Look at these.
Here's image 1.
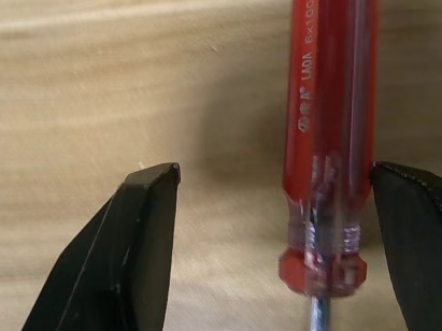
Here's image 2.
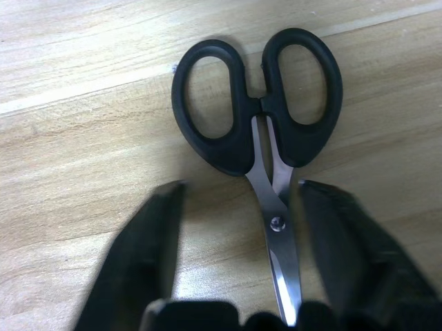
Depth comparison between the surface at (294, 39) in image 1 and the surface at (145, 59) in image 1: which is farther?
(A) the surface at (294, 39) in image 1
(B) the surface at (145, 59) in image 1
(B) the surface at (145, 59) in image 1
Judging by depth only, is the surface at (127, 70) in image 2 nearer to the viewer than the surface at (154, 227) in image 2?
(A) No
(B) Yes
(A) No
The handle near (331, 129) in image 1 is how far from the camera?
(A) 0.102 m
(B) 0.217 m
(A) 0.102 m
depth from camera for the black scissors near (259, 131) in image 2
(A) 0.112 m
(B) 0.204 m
(A) 0.112 m
